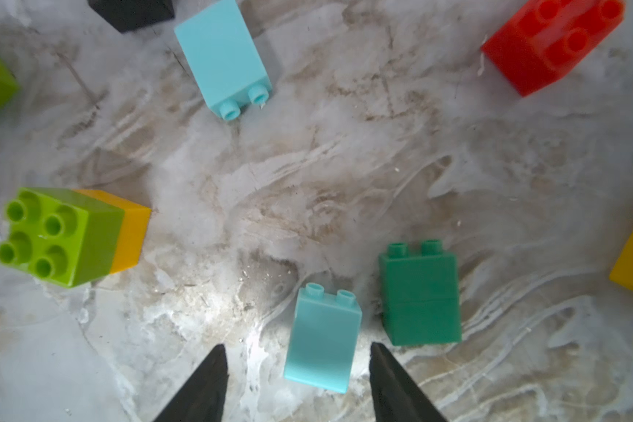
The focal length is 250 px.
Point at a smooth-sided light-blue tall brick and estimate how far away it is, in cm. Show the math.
Position in the image: (320, 337)
Opposite edges: (291, 330), (356, 344)
Span in the image = √((356 − 291)² + (344 − 330)²) = 66 px
True span ≈ 3.1 cm
Depth = focal length × true span / span in the image = 250 × 3.1 / 66 = 11.7 cm
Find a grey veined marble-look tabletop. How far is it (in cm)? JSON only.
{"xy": [220, 181], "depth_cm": 13.2}
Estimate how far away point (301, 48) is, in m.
0.126
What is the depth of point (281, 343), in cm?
13.5
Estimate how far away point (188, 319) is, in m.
0.138
